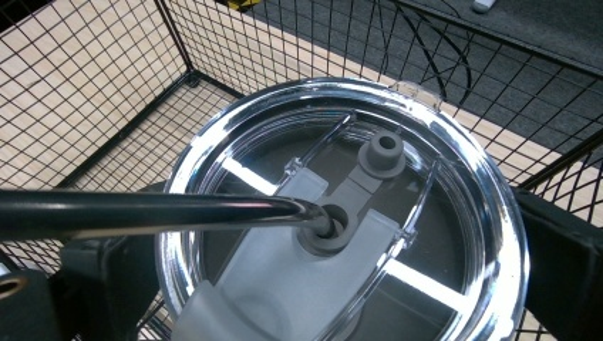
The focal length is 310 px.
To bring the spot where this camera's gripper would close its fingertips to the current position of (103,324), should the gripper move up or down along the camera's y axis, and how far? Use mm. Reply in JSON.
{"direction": "down", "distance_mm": 22}

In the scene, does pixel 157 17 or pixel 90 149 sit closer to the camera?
pixel 90 149

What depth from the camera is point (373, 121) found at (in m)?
0.12

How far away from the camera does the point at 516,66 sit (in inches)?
46.00

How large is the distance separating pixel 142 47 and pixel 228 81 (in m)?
0.13

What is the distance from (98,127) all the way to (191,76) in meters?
0.11

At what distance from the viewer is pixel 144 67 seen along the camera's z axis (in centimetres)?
35.8

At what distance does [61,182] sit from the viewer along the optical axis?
0.29 m

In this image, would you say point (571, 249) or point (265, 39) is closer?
point (571, 249)

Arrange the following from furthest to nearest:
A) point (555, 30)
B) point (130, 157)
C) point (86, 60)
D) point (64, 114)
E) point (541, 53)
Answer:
point (555, 30) > point (86, 60) > point (64, 114) > point (130, 157) > point (541, 53)

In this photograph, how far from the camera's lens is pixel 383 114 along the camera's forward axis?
113mm

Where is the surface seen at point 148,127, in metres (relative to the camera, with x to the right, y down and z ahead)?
(-0.157, -0.044, 0.317)

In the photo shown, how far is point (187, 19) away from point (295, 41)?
0.441ft

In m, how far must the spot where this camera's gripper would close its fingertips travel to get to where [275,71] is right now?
0.27

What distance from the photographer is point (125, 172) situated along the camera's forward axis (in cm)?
29.4

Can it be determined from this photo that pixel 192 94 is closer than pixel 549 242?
No

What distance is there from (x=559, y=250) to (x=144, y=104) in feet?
1.19

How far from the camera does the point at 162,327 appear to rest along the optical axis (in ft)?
0.74

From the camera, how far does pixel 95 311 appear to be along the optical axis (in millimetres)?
56

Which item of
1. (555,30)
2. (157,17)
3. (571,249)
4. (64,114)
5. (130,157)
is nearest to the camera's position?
(571,249)

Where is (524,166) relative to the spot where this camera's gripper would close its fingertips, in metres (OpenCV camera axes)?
(0.199, -0.010, 0.174)

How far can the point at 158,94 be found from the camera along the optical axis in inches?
13.37

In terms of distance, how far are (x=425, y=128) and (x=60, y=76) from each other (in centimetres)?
41.9

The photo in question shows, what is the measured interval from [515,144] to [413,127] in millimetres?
255

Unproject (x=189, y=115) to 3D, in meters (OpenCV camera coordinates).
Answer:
(-0.116, -0.057, 0.323)

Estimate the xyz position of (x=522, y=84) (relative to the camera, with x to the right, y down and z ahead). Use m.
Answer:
(0.818, -0.317, 1.132)

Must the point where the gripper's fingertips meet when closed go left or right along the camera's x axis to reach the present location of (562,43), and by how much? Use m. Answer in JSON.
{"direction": "right", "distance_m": 1.026}
